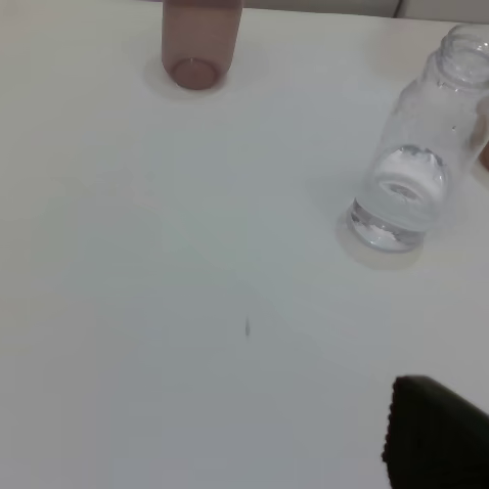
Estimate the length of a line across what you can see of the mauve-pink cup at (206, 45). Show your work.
Actual size: about 6.3 cm
Edge pixels: (162, 45), (234, 45)
Size in the image = 234 - 162 = 72 px
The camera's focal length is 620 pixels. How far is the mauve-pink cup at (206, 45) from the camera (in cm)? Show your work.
Depth = focal length * actual size / size in the image = 620 * 6.3 / 72 = 54.2 cm
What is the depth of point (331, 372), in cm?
38.7
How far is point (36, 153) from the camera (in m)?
0.498
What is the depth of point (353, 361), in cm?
39.3
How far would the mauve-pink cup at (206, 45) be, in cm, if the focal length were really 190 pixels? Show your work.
Depth = focal length * actual size / size in the image = 190 * 6.3 / 72 = 16.6 cm
